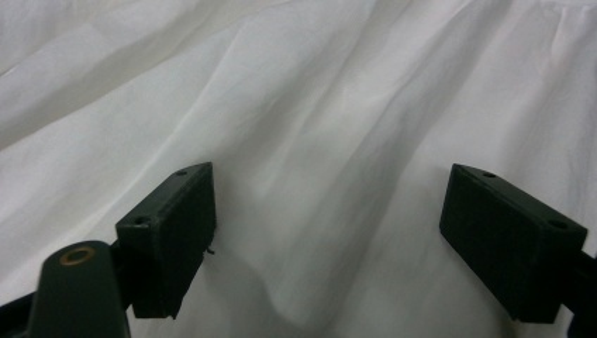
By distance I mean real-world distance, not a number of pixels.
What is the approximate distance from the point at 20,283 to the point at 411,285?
0.462 feet

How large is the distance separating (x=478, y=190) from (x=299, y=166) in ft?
0.195

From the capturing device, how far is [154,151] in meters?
0.135

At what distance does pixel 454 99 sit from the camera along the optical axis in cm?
14.4

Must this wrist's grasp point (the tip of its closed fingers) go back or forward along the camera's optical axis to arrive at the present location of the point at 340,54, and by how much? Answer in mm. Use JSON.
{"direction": "forward", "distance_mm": 39}

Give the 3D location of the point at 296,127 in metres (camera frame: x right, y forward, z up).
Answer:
(-0.001, 0.129, 0.017)

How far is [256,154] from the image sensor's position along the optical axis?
5.24 inches

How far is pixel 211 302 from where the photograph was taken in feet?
0.372

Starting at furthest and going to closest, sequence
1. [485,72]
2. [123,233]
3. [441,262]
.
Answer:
[485,72], [441,262], [123,233]

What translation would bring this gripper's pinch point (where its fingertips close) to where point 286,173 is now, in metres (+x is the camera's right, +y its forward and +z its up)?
(-0.013, 0.011, 0.004)

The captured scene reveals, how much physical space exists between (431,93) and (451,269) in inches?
3.13

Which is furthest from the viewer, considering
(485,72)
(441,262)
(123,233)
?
(485,72)

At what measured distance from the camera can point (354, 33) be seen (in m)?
0.156

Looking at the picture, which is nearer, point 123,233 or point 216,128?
point 123,233

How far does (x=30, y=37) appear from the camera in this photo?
158 millimetres

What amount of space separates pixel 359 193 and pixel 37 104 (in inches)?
6.00

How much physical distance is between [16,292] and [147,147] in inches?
2.70

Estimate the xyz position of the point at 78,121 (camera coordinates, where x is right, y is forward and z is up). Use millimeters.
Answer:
(-100, 139, 21)

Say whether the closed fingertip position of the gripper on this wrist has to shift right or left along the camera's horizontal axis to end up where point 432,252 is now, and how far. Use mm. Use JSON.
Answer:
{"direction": "right", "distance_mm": 39}

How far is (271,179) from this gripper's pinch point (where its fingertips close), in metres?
0.028

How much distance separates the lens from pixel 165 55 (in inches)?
6.10

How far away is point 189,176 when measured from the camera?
8.9 centimetres

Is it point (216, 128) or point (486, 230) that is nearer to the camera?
point (486, 230)

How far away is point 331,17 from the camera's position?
0.158 meters

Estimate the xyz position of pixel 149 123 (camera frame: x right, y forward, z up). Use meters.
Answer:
(-0.068, 0.139, 0.021)

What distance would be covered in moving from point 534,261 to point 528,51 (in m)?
0.136

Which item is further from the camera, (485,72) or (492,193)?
(485,72)
